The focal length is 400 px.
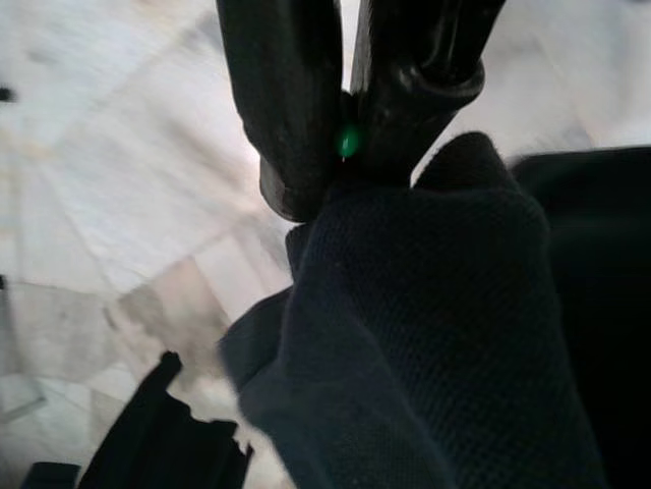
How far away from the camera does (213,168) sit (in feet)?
2.330

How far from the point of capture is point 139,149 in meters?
0.708

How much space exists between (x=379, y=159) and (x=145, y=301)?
35.01 inches

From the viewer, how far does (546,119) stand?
623 millimetres

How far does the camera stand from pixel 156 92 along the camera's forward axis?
658 millimetres

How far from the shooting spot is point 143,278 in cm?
83.0

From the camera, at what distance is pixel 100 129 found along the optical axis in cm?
70.2

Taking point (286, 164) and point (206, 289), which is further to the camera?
point (206, 289)

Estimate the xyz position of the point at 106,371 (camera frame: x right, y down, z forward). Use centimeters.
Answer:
(-52.7, 28.8, 95.7)

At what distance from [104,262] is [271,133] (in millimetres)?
882

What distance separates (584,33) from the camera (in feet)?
1.873

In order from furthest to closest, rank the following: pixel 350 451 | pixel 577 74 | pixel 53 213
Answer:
pixel 53 213 → pixel 577 74 → pixel 350 451

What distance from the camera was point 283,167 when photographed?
0.067m

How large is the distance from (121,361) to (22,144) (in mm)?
504

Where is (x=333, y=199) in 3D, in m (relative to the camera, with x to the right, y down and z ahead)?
(0.001, -0.009, 0.069)

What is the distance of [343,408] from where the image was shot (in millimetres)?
87

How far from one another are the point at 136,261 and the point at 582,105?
0.837m

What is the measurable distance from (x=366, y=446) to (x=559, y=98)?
681 mm

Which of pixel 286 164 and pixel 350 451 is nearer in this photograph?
pixel 286 164

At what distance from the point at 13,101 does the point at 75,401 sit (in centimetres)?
72.6

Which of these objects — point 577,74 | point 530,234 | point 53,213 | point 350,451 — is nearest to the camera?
point 530,234

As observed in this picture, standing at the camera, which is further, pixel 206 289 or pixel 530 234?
pixel 206 289

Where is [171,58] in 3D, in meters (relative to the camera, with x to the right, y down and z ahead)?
(-0.244, -0.303, 0.630)
